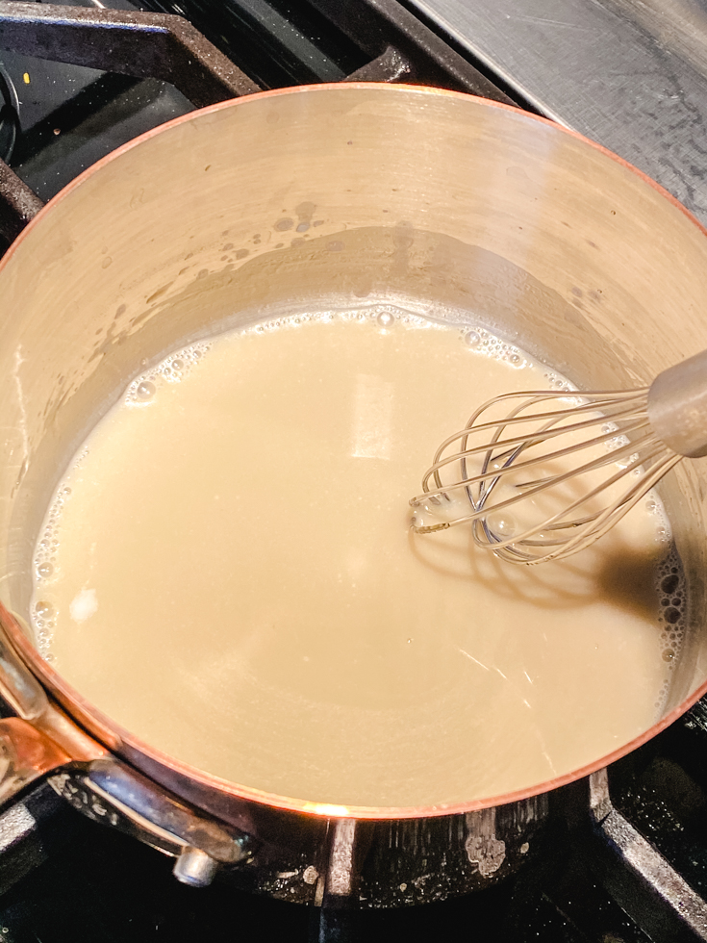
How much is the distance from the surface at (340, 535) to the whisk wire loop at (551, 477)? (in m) roughly 0.056 m
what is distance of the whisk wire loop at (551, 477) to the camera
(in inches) roughly 13.0 in
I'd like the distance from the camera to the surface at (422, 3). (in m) roughly 0.340 m
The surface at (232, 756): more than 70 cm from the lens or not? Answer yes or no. no
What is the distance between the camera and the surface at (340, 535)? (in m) roughly 0.338 m
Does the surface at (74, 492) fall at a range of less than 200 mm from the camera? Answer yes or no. no
